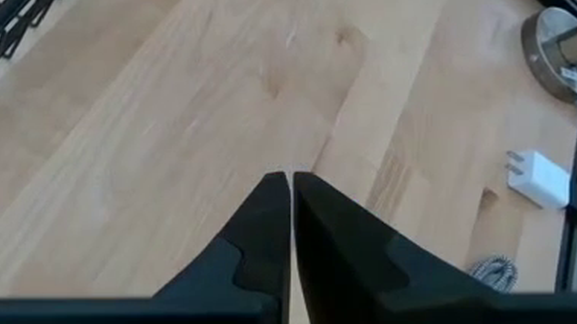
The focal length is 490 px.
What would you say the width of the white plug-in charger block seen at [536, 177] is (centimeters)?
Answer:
3.7 centimeters
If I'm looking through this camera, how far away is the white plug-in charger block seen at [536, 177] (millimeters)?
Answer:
398 millimeters
